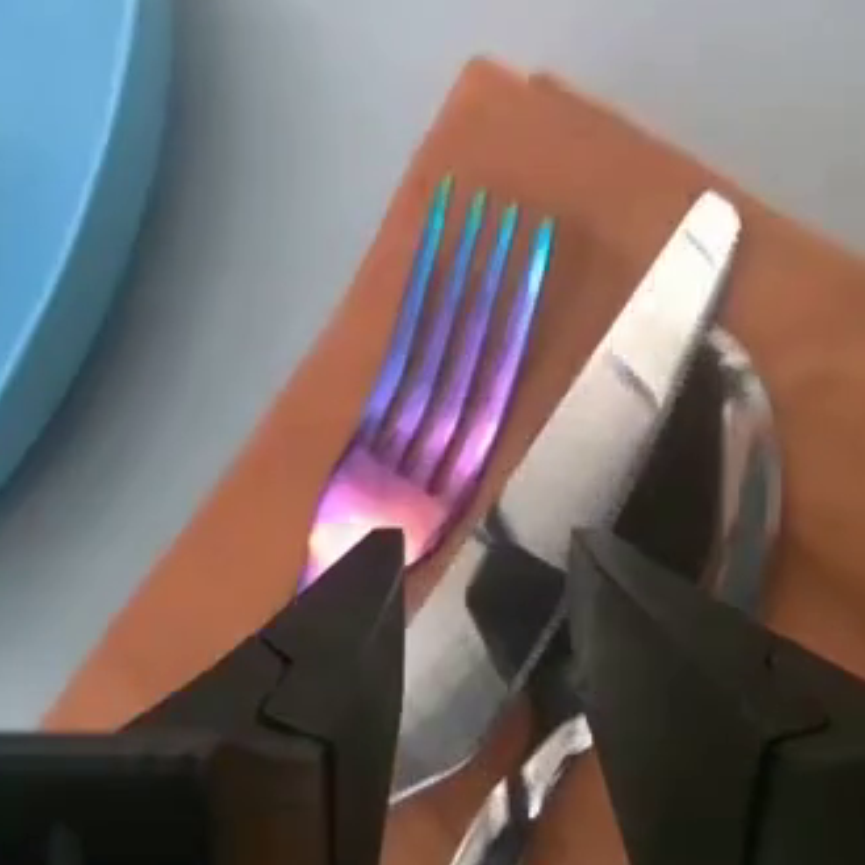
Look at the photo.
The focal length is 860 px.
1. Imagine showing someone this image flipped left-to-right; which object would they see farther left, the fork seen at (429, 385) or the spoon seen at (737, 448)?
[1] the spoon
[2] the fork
[1] the spoon
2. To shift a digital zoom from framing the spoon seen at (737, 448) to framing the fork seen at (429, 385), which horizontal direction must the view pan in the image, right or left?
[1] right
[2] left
[2] left
